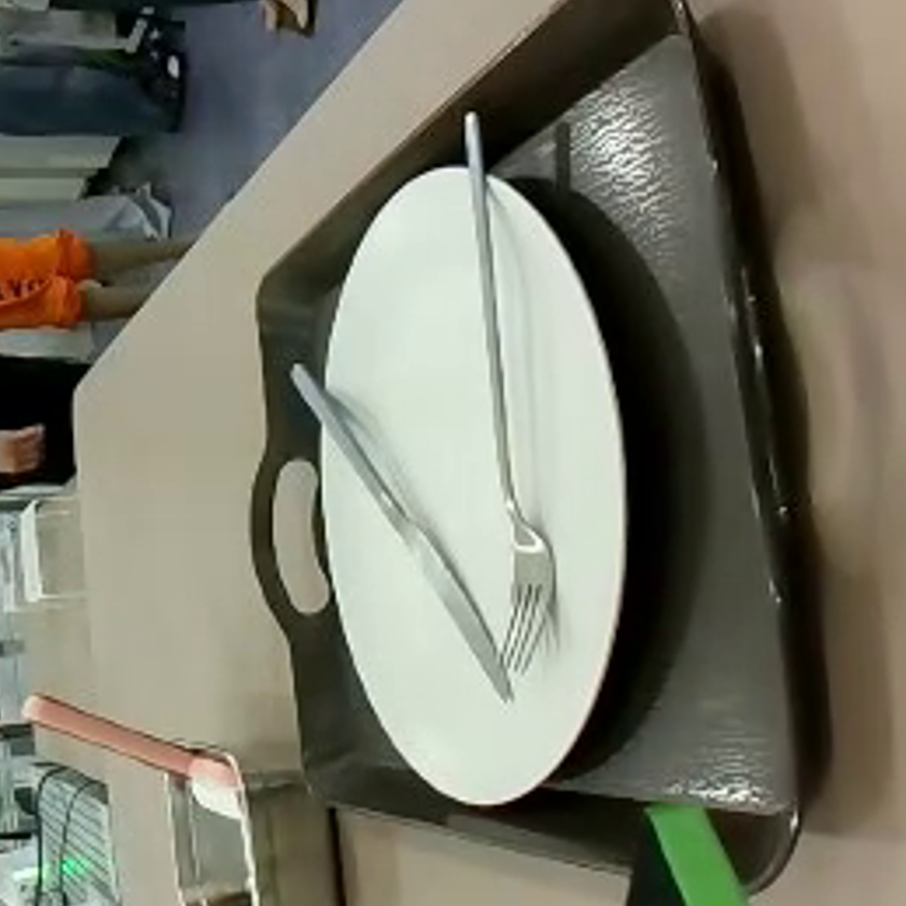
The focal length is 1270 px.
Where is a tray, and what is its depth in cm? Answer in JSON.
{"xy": [627, 159], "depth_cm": 41.7}
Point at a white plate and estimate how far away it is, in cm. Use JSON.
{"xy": [411, 386], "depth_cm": 55.3}
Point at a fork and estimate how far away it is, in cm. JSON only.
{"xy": [533, 557], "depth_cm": 46.9}
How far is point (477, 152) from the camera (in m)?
0.463
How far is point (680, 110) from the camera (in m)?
0.385
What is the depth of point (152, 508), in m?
1.060
